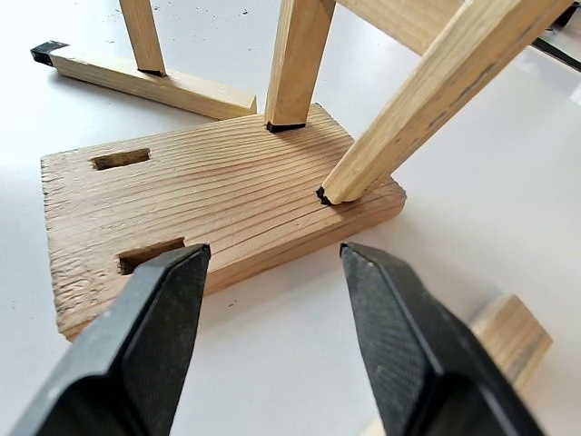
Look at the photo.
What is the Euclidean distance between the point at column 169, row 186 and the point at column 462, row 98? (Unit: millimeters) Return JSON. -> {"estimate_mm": 158}
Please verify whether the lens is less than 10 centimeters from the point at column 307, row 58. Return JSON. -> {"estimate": false}
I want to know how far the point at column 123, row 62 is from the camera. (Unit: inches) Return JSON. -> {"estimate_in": 10.3}
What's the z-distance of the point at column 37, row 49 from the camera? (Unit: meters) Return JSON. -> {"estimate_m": 0.255}
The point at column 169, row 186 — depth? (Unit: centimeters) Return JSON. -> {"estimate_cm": 16.9}
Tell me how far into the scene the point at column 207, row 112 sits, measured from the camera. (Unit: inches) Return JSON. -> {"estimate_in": 10.2}
